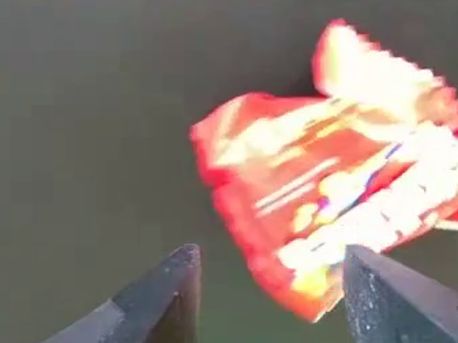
- What's the move from fingertips to the shiny red candy packet at (353, 166), per gripper axis (mm)? Number only. Positive means left and up and forward.
= (-19, +21, +11)
